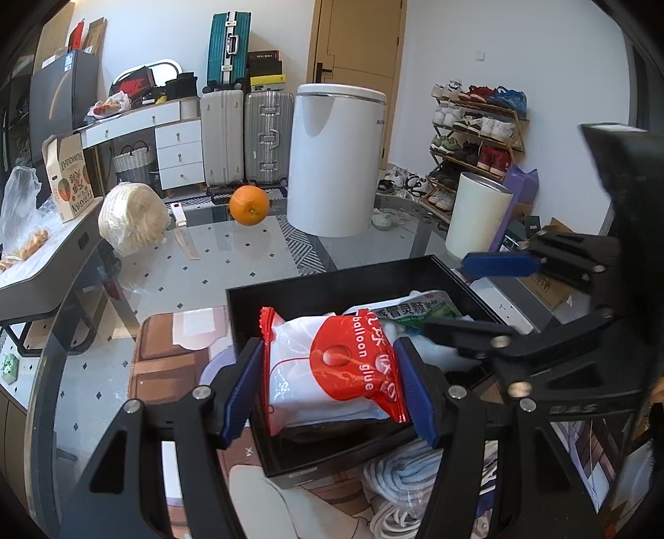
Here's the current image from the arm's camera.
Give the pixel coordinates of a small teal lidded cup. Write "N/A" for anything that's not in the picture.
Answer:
N/A
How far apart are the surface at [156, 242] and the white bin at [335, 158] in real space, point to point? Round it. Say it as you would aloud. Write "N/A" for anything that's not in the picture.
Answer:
twenty-nine centimetres
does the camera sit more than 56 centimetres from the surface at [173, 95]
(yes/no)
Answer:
yes
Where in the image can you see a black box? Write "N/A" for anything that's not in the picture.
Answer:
[332, 286]
